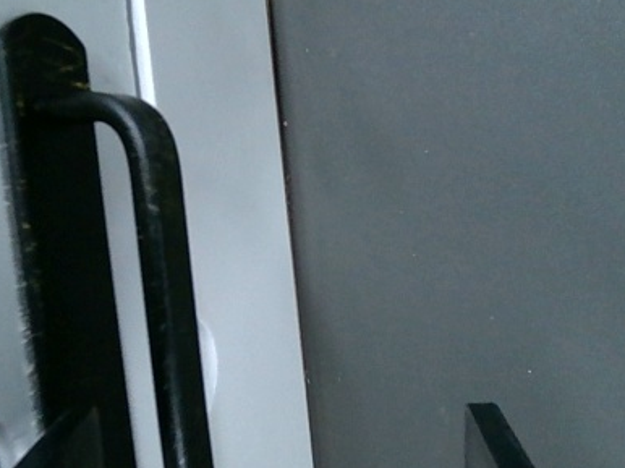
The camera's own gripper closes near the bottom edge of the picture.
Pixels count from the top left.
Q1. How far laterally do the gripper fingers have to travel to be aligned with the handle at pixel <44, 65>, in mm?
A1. 60 mm left

